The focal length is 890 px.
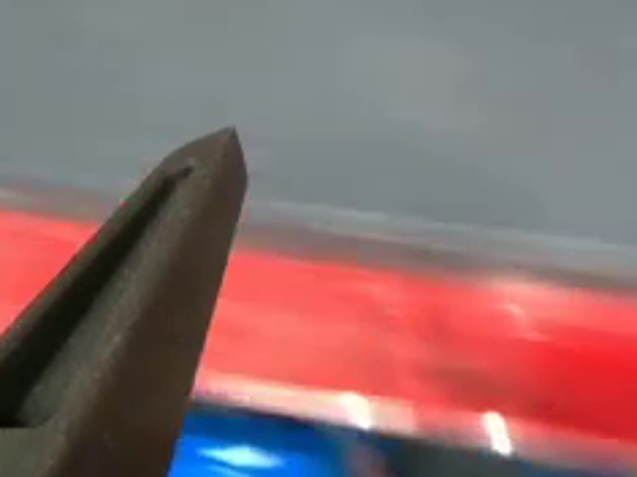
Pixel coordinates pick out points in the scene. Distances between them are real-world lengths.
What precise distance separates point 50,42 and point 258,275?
0.100m

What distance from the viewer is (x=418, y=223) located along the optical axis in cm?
21.3

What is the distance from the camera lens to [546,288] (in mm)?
198

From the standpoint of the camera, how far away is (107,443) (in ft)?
0.289

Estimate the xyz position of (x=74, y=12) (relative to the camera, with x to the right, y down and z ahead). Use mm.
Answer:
(-67, -65, 273)

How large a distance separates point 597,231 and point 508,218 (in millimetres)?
22

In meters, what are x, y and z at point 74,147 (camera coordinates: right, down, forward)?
(-0.060, -0.024, 0.244)

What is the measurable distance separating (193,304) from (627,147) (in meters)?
0.142

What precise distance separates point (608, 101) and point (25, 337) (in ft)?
0.568

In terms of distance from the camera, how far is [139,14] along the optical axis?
268 millimetres

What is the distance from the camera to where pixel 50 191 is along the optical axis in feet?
0.774

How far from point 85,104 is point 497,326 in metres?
0.125

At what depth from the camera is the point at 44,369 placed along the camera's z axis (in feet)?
0.301

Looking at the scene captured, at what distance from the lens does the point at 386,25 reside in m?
0.252

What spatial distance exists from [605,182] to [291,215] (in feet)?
0.253

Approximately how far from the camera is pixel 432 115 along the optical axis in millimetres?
232

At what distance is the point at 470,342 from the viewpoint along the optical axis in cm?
20.8

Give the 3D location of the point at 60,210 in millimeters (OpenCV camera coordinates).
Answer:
(-59, -7, 231)
